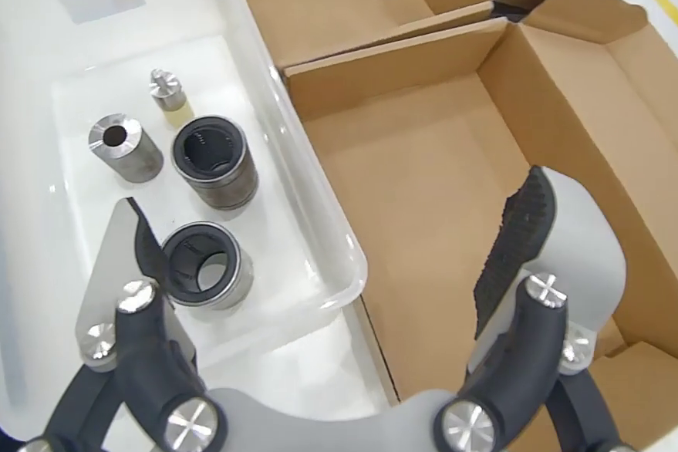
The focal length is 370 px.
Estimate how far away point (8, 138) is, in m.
0.271
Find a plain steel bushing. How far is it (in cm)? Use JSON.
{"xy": [126, 146], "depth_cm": 26.4}
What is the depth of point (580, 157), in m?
0.304
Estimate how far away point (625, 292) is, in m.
0.292
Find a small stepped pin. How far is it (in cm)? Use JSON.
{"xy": [166, 90], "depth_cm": 28.9}
